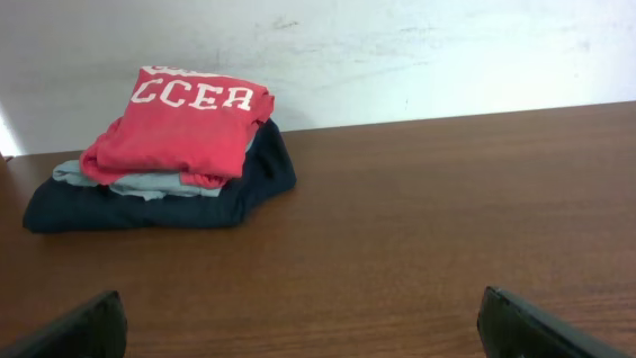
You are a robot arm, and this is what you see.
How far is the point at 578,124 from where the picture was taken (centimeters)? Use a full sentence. The depth at the point at 578,124 is 55.3 centimeters.
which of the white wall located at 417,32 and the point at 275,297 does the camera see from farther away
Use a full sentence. Looking at the white wall located at 417,32 and the point at 275,297, the one further back is the white wall located at 417,32.
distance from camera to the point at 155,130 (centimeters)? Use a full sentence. The camera sees the point at 155,130 at a depth of 39.6 centimeters.
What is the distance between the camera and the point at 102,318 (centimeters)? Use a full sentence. The range from the camera to the point at 102,318 is 8.3 centimeters.
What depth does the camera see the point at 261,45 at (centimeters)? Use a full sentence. The point at 261,45 appears at a camera distance of 55.9 centimeters.
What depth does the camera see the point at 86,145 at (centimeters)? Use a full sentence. The distance from the camera to the point at 86,145 comes out to 64.3 centimeters.
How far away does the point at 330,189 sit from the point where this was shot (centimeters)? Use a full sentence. Seen from the camera, the point at 330,189 lies at a depth of 45.9 centimeters.
